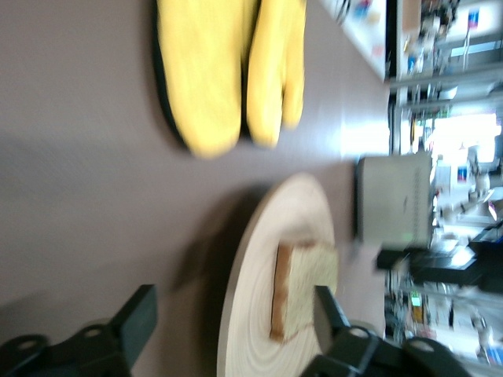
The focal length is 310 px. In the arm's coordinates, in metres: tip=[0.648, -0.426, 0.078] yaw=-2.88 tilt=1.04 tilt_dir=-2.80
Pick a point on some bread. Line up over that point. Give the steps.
Bread: at (306, 265)
Going straight down, the gripper lands at: (132, 283)
Offset right in the image ≈ 0.219 m
Offset up in the image ≈ -0.034 m (measured in the arm's xy plane; from this camera angle, the point appears above the landing spot)
Image right, in the arm's axes = (cos(yaw), sin(yaw)) = (cos(-2.88), sin(-2.88)) = (-0.966, -0.259)
Image up, in the arm's axes = (-sin(yaw), cos(yaw)) = (0.259, -0.966)
Move = offset right × image right + offset up × image up = 0.219 × (-0.966, -0.259) + (-0.034) × (0.259, -0.966) = (-0.220, -0.024) m
New position = tip + move = (0.648, -0.426) + (-0.220, -0.024) = (0.428, -0.450) m
Distance to move = √((-0.220)² + (-0.024)²) = 0.221 m
Already lined up (within 0.02 m)? 0.221 ≥ 0.02, so no
